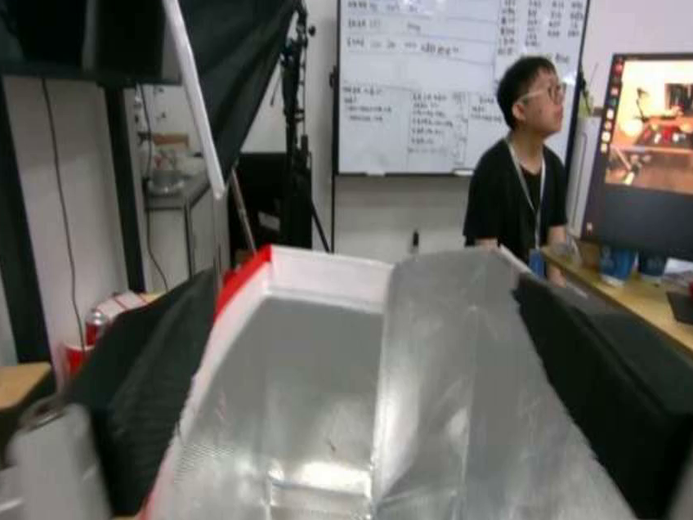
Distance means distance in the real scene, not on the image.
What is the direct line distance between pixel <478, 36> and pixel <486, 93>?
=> about 0.8 ft
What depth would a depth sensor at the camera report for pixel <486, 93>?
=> about 8.0 ft
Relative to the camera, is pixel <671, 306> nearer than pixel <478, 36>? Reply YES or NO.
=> YES
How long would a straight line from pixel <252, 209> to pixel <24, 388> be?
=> about 6.8 ft
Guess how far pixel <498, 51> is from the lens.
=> about 8.0 ft
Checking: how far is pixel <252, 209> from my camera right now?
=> about 8.4 ft
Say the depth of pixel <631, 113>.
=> about 3.1 ft
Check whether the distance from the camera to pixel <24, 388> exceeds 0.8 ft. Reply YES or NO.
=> YES
